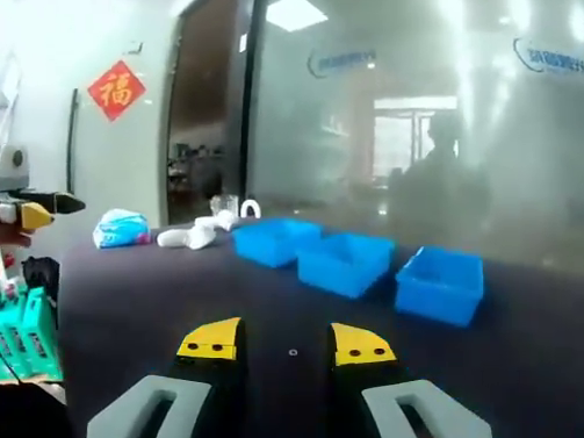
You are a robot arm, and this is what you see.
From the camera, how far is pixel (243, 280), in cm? 37.9 cm.
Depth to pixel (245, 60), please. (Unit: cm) Maybe 85.7 cm.
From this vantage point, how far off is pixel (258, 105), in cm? About 90.2 cm.
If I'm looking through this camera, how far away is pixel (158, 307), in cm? Roughly 27.3 cm.
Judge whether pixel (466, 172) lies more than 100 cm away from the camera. no
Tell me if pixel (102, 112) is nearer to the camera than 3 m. yes
